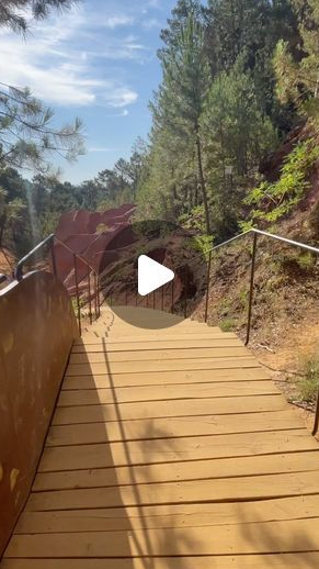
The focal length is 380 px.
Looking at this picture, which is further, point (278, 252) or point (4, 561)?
point (278, 252)

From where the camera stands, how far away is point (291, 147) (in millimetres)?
15394

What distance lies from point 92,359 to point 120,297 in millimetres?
11334

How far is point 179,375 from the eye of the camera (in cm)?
252

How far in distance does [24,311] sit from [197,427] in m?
1.05

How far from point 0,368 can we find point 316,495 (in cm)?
132

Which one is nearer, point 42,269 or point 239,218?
point 42,269

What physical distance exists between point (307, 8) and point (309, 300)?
22.8m

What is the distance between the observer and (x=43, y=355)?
2.11 meters

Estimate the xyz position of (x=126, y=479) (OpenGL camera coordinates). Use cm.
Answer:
(-14, -82, -164)

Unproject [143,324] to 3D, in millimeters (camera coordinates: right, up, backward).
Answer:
(-286, -687, -6641)

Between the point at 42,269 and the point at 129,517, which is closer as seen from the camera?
the point at 129,517

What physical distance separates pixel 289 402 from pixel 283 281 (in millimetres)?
3447

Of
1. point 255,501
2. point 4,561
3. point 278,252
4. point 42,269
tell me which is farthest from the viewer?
point 278,252

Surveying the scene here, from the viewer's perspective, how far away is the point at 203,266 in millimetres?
11622

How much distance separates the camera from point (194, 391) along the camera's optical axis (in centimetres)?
232

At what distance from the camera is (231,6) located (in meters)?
25.5

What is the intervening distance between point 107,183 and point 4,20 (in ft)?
210

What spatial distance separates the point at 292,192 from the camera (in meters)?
9.67

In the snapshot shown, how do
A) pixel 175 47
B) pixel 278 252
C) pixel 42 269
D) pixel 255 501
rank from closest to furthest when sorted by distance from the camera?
pixel 255 501 < pixel 42 269 < pixel 278 252 < pixel 175 47

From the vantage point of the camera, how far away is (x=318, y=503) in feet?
4.92

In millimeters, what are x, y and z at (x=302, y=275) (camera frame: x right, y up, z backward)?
(2102, 140, -5704)

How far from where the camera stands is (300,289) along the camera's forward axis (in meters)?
5.45
